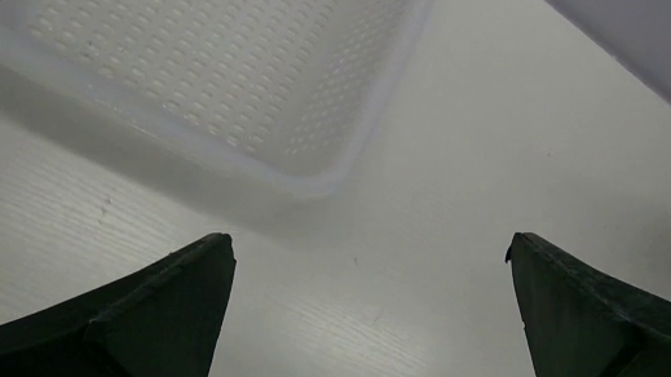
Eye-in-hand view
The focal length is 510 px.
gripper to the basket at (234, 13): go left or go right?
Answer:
left
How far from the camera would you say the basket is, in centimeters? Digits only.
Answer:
39.3
